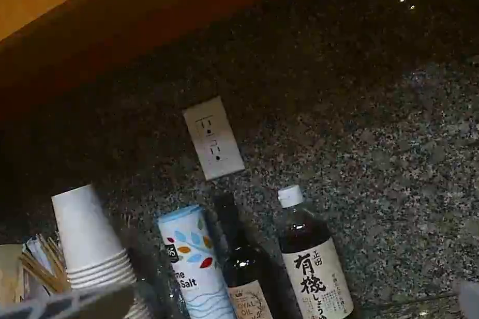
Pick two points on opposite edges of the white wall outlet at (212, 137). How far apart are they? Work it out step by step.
Actual span ≈ 11.1 cm
Opposite edges: (200, 103), (226, 174)
Span in the image = √((226 - 200)² + (174 - 103)²) = 76 px
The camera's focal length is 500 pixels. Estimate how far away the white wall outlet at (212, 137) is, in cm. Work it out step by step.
Depth = focal length · actual span / span in the image = 500 · 11.1 / 76 = 73.0 cm
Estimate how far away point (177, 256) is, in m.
0.706
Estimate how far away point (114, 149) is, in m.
0.805
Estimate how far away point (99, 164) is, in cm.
82.3
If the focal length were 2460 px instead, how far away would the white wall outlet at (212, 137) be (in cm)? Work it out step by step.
Depth = focal length · actual span / span in the image = 2460 · 11.1 / 76 = 359.3 cm
